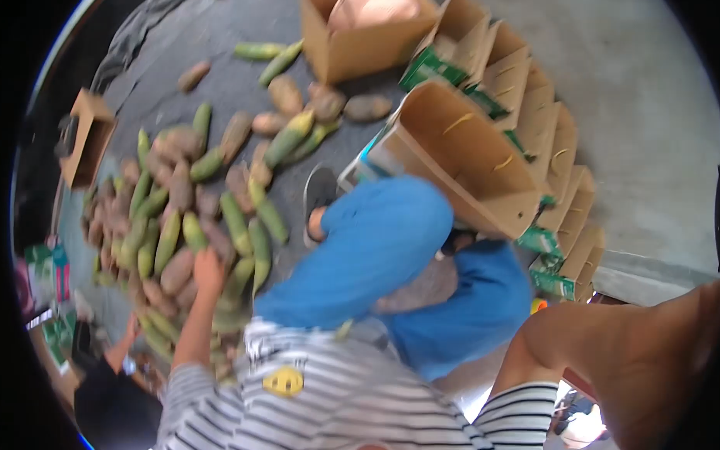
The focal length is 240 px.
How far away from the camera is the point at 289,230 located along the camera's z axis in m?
0.708

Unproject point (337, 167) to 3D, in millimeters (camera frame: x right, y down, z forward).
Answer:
(-69, -176, 711)

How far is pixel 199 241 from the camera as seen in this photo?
579 millimetres

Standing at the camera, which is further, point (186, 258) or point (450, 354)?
point (186, 258)

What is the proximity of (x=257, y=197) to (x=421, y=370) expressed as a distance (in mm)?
601

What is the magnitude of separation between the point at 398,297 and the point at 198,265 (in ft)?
2.019

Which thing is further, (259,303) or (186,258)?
(186,258)

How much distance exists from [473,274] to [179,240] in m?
0.789

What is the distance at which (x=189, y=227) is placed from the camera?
1.887 ft

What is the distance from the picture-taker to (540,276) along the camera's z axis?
2.651 ft

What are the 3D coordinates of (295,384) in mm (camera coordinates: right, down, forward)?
(-74, 175, 212)

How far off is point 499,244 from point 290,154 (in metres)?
0.609

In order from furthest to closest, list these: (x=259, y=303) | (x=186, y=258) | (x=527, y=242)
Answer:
(x=527, y=242)
(x=186, y=258)
(x=259, y=303)

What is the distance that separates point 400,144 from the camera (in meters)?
0.387

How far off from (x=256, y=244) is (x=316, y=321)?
1.334 feet

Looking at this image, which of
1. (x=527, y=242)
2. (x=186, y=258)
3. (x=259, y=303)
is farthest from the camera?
(x=527, y=242)

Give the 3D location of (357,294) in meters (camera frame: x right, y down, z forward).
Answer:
(-0.004, 0.096, 0.317)

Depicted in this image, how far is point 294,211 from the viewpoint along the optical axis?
2.321 feet

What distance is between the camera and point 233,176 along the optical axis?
24.23 inches

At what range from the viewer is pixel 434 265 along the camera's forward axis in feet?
2.531

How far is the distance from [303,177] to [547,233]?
0.830m

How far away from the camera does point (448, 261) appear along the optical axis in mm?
787
